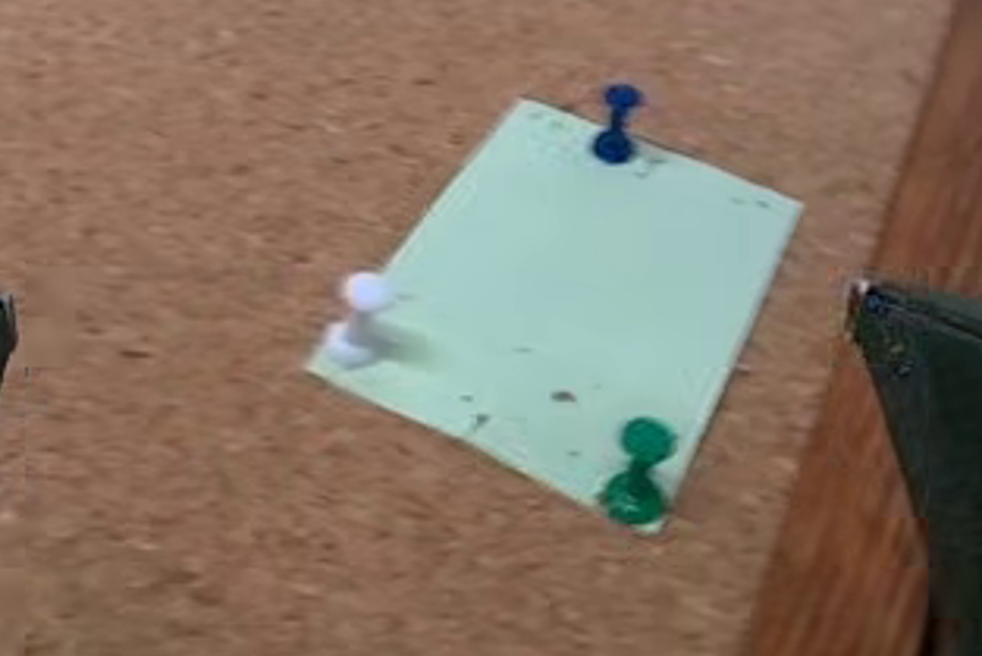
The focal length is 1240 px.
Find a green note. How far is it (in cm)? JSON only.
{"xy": [566, 309], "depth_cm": 17.8}
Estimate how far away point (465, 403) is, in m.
0.164
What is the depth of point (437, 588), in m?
0.143
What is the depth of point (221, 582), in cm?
14.2
